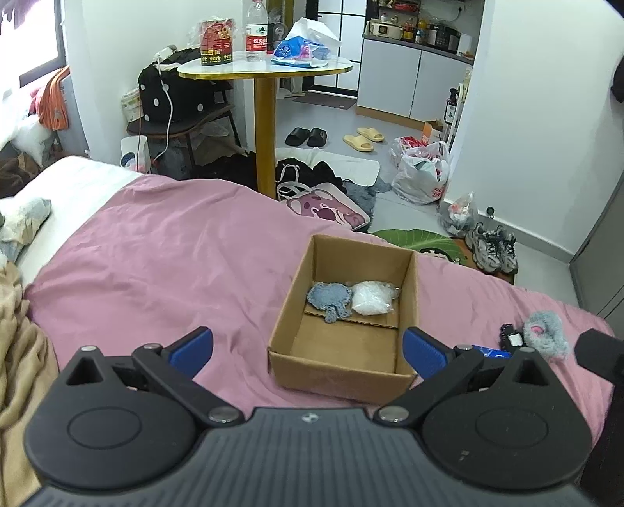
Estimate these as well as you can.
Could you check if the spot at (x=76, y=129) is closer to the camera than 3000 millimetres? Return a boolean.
True
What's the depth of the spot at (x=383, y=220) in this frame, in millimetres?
About 1288 millimetres
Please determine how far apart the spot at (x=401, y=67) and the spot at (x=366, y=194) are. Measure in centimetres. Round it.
About 136 centimetres
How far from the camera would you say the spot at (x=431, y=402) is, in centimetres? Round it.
About 6 centimetres
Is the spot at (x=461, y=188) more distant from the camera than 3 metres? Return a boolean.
False
